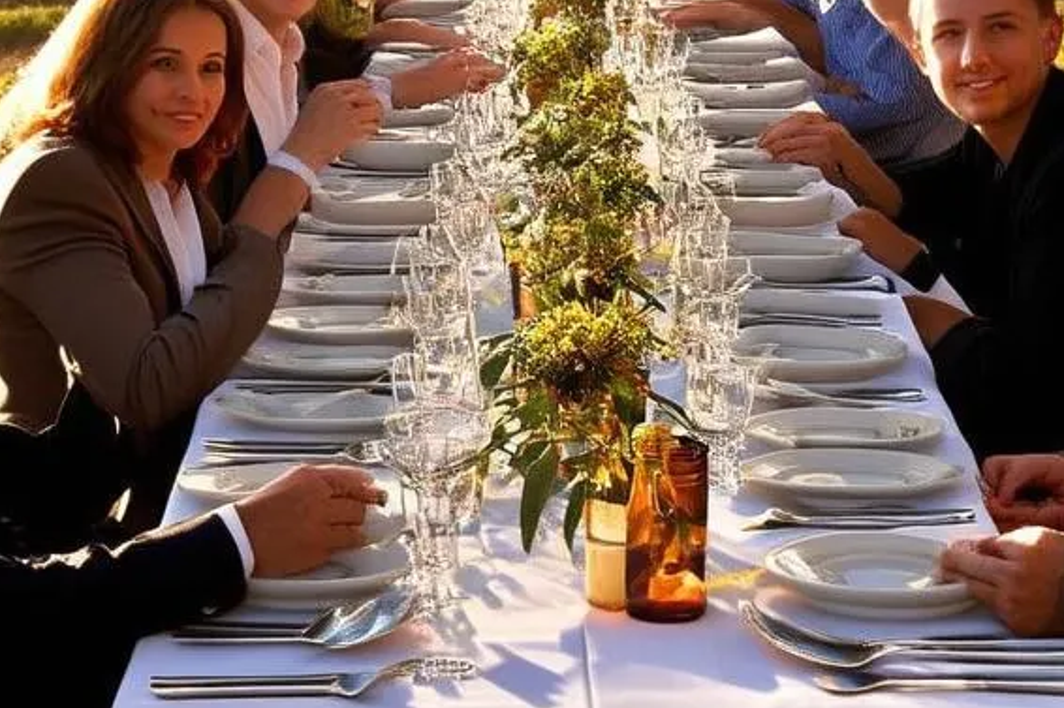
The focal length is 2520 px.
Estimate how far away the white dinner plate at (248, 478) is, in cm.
309.4
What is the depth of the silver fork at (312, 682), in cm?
251.6
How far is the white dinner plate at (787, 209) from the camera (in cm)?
443.8
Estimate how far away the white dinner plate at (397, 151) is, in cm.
506.2
